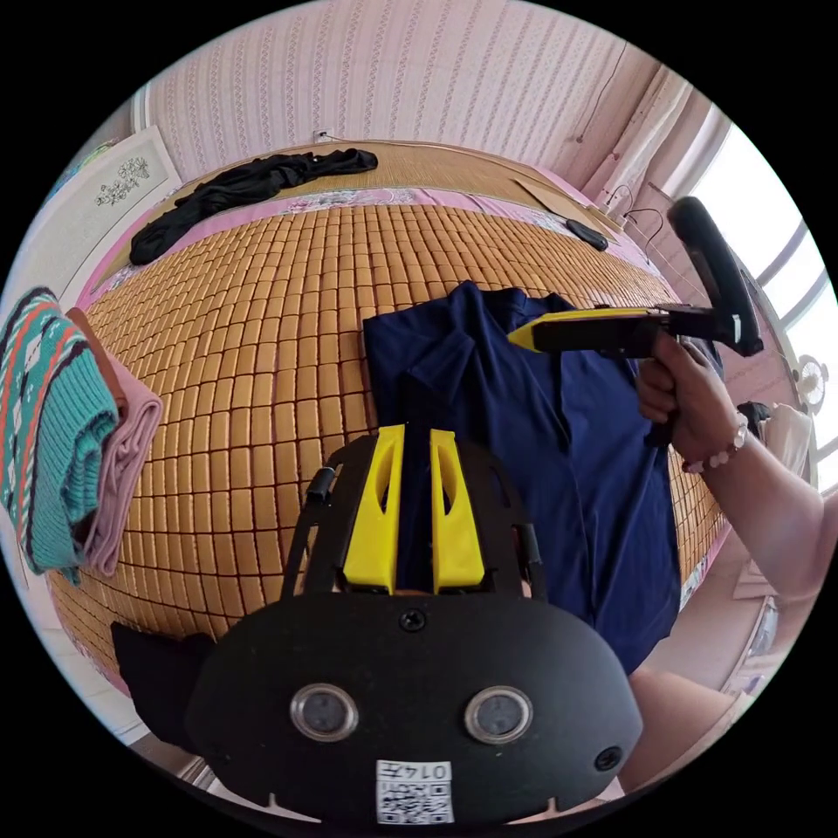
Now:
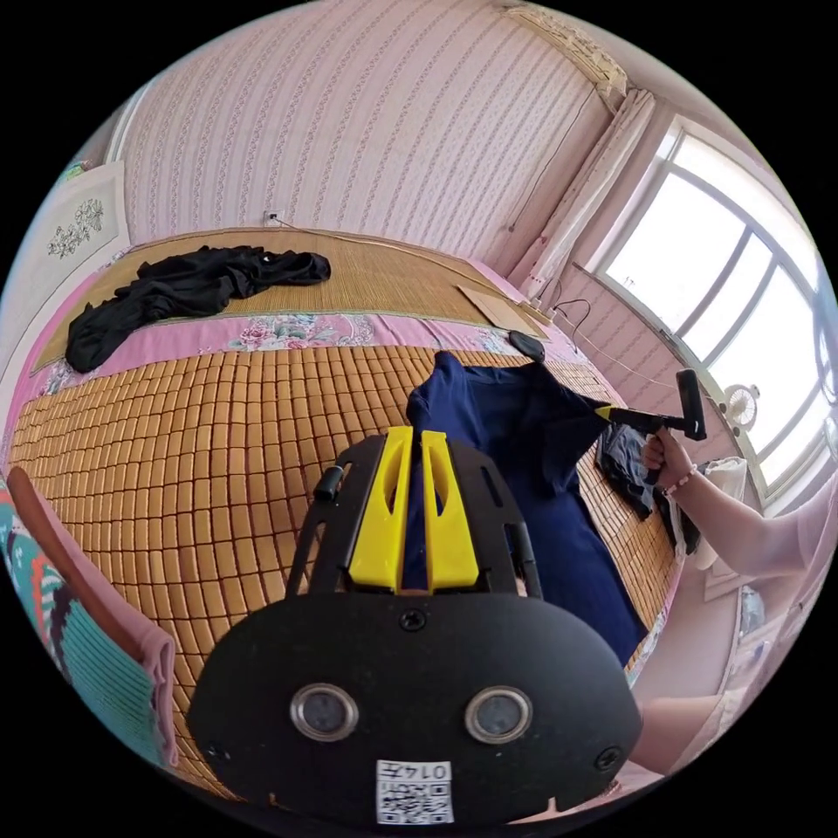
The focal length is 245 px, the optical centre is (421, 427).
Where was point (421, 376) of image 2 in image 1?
[455, 227]
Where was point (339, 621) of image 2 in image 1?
on the gripper
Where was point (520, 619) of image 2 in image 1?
on the gripper
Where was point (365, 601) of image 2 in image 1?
on the gripper
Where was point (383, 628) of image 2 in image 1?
on the gripper
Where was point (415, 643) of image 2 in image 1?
on the gripper
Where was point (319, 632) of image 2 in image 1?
on the gripper
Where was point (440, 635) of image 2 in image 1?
on the gripper
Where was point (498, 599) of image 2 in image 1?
on the gripper
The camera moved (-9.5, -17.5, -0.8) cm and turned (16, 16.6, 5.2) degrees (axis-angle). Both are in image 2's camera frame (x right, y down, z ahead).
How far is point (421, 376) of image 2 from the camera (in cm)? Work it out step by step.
Match in image 1: (455, 227)
Lens distortion: too large to triangulate
Depth ≈ 50.4 cm
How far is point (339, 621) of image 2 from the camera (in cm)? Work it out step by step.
Match in image 1: it moves with the camera, so can't triangulate
Depth ≈ 4.4 cm
